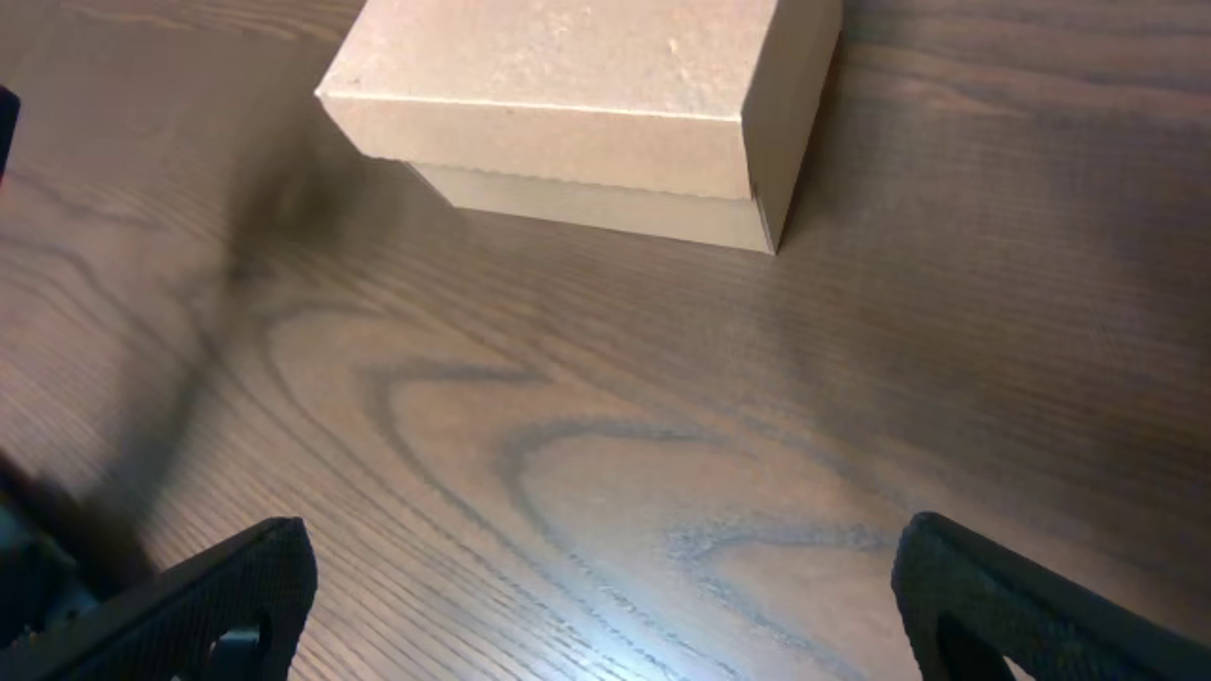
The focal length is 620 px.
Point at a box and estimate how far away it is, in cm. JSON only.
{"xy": [612, 114], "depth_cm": 21.0}
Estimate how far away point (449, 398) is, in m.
0.322
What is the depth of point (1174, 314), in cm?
22.0
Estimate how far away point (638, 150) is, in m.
0.220
